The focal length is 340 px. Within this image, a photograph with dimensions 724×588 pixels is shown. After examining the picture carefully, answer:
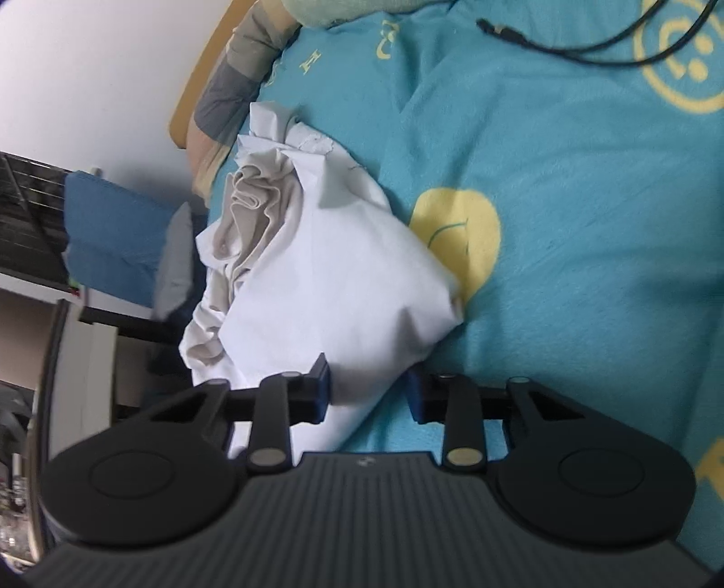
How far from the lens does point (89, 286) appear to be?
48.70 inches

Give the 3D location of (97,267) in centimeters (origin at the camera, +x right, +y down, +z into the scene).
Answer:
(-121.2, -6.2, 114.8)

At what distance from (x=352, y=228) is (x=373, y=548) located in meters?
0.134

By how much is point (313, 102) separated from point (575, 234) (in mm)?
358

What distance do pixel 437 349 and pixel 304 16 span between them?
1.538 ft

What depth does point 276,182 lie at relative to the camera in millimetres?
253

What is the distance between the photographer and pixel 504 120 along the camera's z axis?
0.167 m

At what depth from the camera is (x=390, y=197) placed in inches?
8.22

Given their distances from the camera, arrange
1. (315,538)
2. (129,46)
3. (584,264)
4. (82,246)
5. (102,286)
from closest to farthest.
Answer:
(315,538) < (584,264) < (129,46) < (82,246) < (102,286)

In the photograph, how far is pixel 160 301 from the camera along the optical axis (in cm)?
86.8

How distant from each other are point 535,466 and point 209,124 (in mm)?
813

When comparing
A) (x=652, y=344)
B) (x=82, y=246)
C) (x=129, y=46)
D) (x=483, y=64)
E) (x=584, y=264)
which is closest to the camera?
(x=652, y=344)

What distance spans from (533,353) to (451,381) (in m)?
0.052

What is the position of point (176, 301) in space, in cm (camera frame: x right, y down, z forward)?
(-53.1, 5.4, 82.9)

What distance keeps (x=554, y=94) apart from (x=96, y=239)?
1.467m

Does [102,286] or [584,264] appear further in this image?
[102,286]

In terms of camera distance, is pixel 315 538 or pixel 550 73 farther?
pixel 550 73

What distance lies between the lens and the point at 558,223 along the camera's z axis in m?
0.130

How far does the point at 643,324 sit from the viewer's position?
0.092 meters

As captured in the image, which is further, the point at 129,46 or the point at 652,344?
the point at 129,46

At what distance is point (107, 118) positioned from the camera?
0.845m

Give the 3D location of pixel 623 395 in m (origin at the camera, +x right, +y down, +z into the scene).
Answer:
(0.092, 0.041, 0.091)

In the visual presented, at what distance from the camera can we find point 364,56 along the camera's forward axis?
0.316 m
